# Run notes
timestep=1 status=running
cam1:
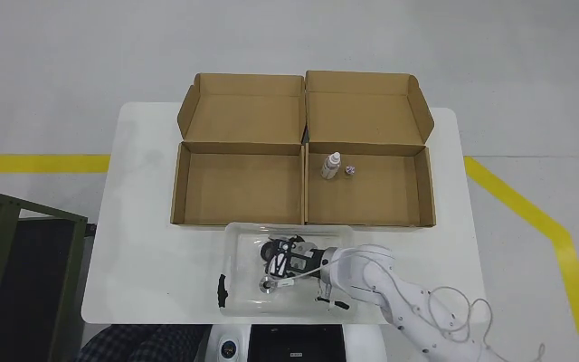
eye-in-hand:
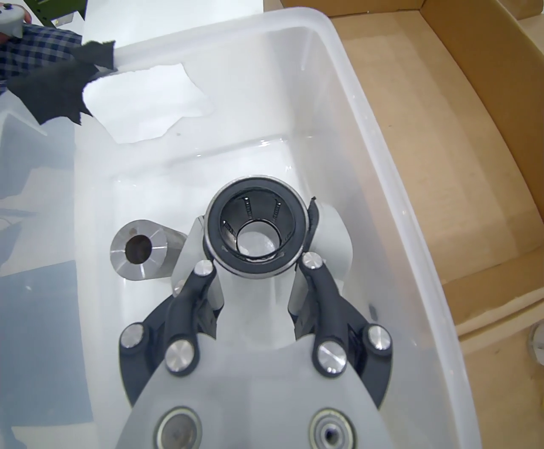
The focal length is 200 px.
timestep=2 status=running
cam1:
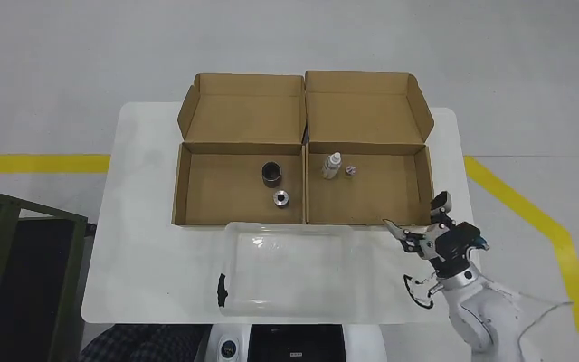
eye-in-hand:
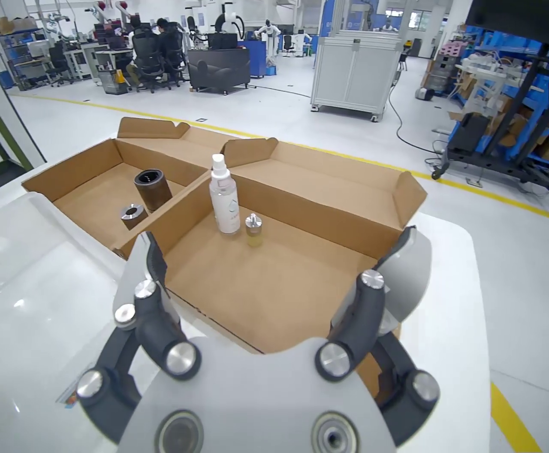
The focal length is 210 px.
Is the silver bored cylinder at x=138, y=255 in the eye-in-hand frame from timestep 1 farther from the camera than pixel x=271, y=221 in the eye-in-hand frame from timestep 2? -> nope
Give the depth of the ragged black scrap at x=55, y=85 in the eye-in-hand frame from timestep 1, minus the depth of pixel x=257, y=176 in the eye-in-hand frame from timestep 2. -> -28.0 cm
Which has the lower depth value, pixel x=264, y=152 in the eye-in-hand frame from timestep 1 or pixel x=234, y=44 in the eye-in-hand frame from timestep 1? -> pixel x=234, y=44 in the eye-in-hand frame from timestep 1
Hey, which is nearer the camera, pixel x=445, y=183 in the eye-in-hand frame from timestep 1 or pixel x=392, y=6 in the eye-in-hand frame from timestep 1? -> pixel x=445, y=183 in the eye-in-hand frame from timestep 1
